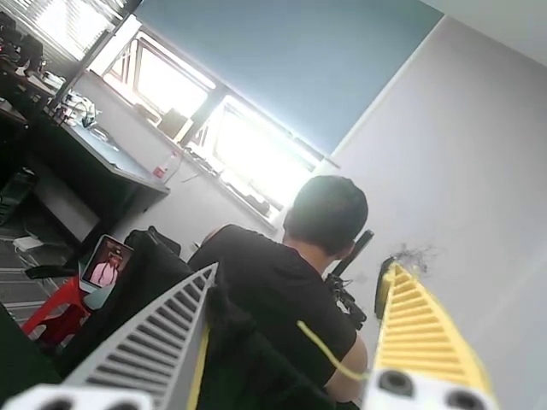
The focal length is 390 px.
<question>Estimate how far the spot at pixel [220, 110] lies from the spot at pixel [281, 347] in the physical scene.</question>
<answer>4.6 ft.</answer>
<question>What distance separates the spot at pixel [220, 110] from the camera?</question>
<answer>6.1 ft.</answer>
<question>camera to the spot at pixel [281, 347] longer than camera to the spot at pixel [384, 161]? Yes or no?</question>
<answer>No.</answer>
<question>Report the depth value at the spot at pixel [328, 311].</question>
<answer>2.3 ft.</answer>
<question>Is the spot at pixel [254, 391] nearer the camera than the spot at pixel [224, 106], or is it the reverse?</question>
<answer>The spot at pixel [254, 391].</answer>
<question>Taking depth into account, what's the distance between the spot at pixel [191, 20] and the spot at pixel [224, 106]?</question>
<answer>1.8 ft.</answer>
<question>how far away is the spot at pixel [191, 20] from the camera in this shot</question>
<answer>6.6 ft.</answer>
